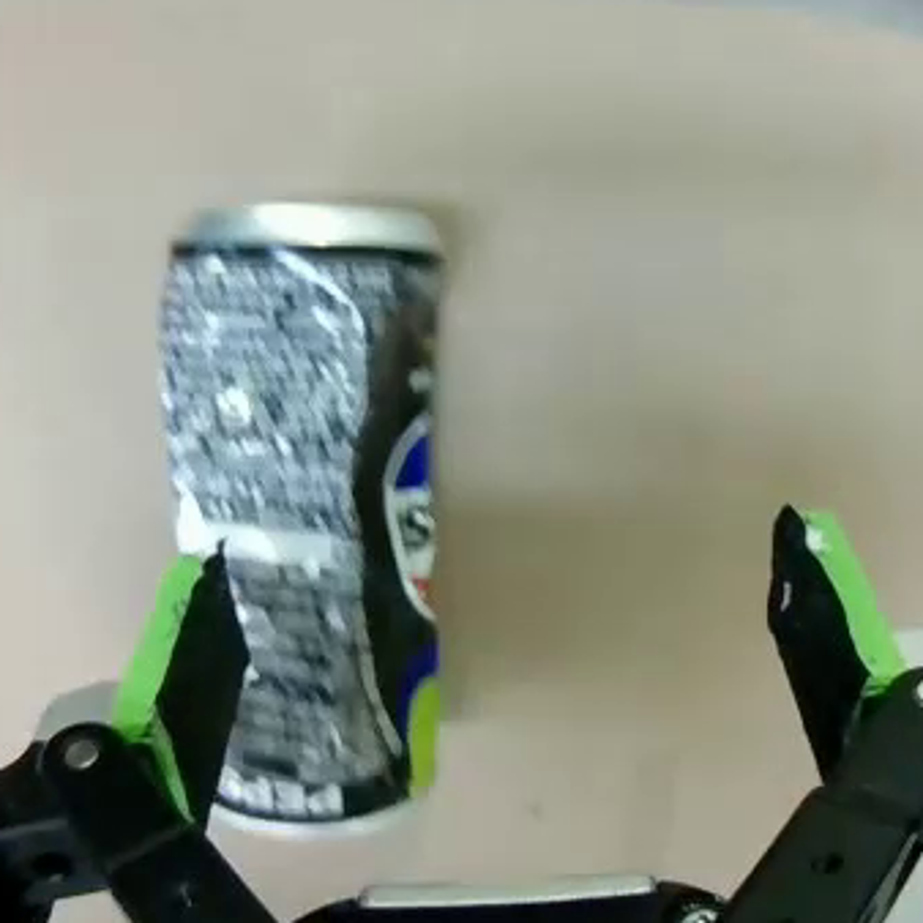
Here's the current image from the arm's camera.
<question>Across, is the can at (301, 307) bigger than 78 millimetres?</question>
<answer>No.</answer>
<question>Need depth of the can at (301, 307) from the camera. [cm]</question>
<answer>15.7</answer>
